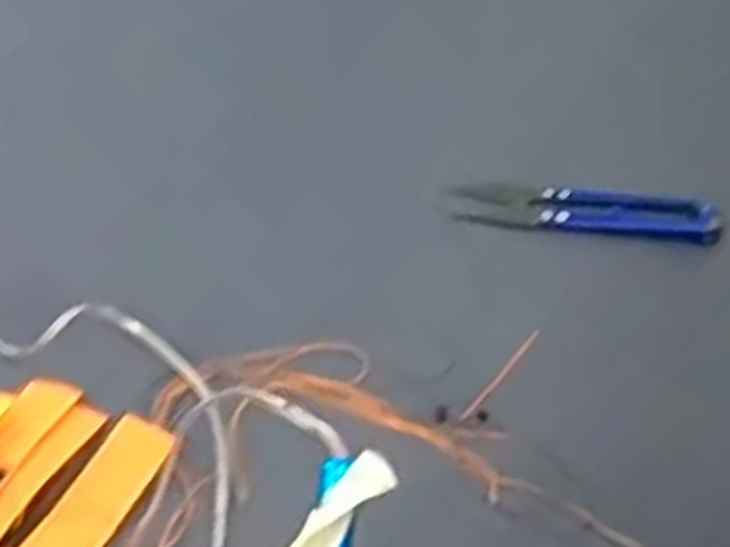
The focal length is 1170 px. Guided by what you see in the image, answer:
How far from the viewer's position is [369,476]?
0.242m

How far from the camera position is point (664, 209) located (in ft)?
1.625

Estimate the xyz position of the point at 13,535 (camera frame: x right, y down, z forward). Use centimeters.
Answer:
(-10.8, 8.1, 37.0)

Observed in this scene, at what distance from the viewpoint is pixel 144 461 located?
0.392 metres

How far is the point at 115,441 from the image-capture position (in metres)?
0.394

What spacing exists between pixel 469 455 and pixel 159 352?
0.395 feet

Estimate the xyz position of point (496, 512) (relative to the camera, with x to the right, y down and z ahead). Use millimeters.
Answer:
(44, 79, 385)

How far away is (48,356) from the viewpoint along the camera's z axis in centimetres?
43.2

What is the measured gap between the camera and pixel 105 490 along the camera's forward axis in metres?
0.384

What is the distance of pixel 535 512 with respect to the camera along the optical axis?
384mm

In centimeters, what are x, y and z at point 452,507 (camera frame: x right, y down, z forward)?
(2.9, 7.8, 38.7)

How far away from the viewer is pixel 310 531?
238 millimetres

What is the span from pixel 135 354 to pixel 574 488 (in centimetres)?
16.6

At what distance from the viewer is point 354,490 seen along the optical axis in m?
0.241
